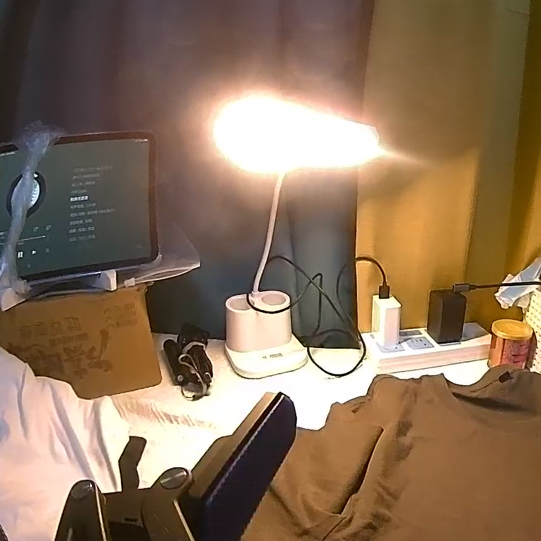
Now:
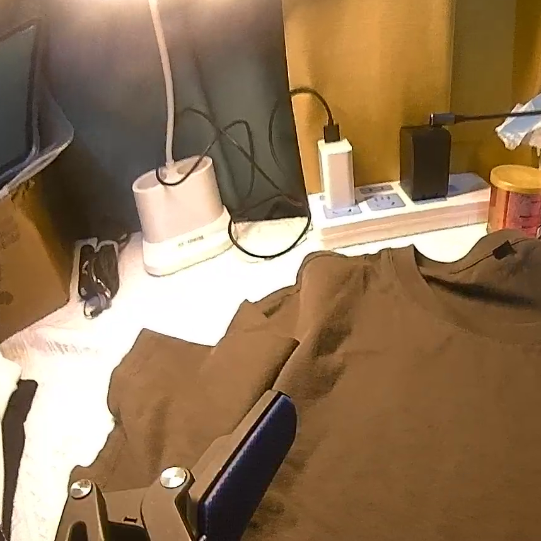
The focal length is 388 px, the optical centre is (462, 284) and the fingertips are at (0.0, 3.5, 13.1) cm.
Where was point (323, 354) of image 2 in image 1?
[401, 436]
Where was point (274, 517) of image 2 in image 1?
[386, 524]
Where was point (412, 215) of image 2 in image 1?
[439, 353]
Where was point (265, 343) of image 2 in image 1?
[362, 429]
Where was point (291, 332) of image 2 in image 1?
[376, 423]
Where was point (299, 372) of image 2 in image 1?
[389, 445]
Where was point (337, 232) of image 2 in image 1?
[388, 362]
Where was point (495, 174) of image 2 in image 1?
[495, 326]
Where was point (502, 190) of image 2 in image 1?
[500, 337]
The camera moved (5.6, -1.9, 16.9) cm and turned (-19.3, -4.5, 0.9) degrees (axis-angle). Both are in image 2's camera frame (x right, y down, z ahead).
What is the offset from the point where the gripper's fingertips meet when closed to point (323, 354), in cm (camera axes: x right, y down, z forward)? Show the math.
Same point in image 1: (401, 436)
Lens distortion: small
Corrected for the turn = (401, 436) rotated by (19.3, 4.5, -0.9) degrees = (436, 298)
Disparity in x = 436 - 323 = 113 px
Pixels from centre = 436 - 462 = -26 px
Depth = (focal length * move right - pixels from centre * move ahead) / disparity = (388 * 5.6 - (-26) * 16.9) / 113 = (2172.8 - (-439.4)) / 113 = 2612.2 / 113 = 23.1 cm
Right of the camera: about -8.7 cm
Down from the camera: about 4.4 cm
Offset = (right, down, depth) - fingertips = (-8.7, 4.4, 23.1) - (0.0, 3.5, 13.1) = (-8.7, 0.9, 10.0) cm
Would closing now pinch that exact spot? no
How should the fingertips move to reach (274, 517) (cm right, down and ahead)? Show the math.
Same point in image 1: (386, 524)
Lens distortion: too large to triangulate
Depth by eye: about 14.8 cm
Right of the camera: about -9.2 cm
Down from the camera: about 11.4 cm
Offset = (right, down, depth) - fingertips = (-9.2, 11.4, 14.8) - (0.0, 3.5, 13.1) = (-9.2, 7.9, 1.7) cm
Would closing now pinch that exact spot? no
